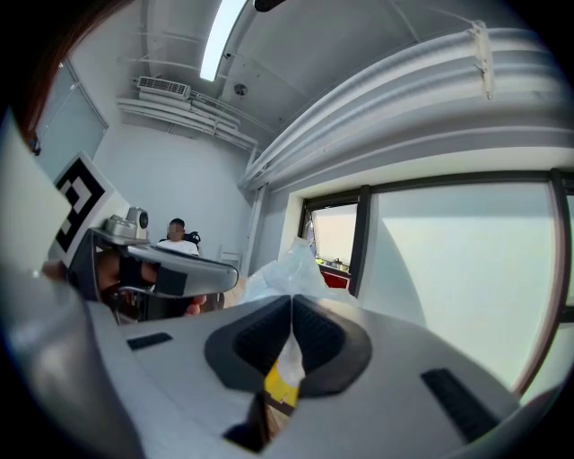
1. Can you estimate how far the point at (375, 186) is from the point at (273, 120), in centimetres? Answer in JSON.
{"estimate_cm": 217}
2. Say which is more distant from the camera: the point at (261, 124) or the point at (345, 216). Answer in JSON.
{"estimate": "point at (261, 124)"}
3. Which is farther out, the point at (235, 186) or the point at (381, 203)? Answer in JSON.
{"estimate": "point at (235, 186)"}
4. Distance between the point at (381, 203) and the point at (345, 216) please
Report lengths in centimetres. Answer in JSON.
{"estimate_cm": 46}
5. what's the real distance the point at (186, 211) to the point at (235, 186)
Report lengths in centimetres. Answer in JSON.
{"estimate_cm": 99}
